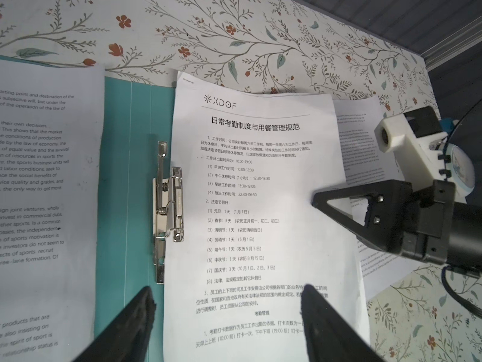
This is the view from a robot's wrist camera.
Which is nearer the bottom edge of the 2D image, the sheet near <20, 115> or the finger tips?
the finger tips
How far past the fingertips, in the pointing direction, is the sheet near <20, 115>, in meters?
0.131 m
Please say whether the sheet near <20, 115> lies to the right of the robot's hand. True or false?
false
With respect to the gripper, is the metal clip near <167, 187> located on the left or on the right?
left
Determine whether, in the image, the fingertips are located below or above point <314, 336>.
above
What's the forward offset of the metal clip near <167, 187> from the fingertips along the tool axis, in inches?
5.0 in
